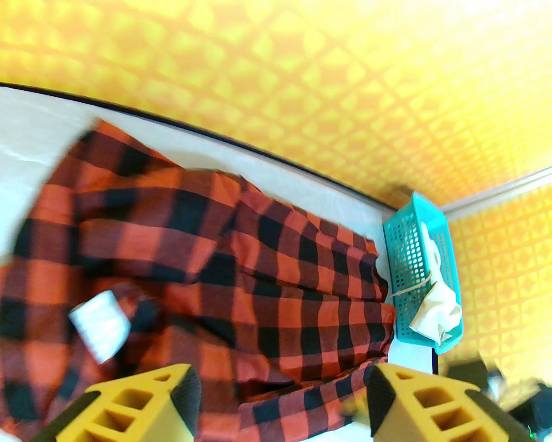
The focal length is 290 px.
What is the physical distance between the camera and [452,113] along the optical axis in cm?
35.9

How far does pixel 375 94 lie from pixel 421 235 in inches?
12.16

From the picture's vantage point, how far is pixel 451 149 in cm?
45.9

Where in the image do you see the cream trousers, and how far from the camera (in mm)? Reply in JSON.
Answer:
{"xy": [440, 306], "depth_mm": 447}

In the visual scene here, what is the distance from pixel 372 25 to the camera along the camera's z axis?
0.749 ft

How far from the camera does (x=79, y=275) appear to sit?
0.221 meters

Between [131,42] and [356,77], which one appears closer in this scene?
[131,42]

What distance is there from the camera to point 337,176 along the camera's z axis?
55.4 centimetres

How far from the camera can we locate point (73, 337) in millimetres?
194

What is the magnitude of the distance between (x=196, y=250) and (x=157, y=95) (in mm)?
195

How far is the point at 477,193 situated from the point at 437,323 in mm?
451

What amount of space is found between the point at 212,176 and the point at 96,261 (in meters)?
0.149

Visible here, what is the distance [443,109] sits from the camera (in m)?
0.352

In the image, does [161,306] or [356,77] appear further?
[356,77]

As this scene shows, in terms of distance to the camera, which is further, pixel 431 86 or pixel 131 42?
pixel 431 86

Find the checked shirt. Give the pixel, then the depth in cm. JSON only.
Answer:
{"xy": [267, 267], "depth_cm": 37.6}

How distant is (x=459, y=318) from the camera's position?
504 millimetres

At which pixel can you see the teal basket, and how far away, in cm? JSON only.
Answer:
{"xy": [405, 259], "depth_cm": 55.8}

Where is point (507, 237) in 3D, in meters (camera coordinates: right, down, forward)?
(0.650, 0.021, 0.601)

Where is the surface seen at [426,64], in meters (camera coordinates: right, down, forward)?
(0.187, -0.205, 0.273)
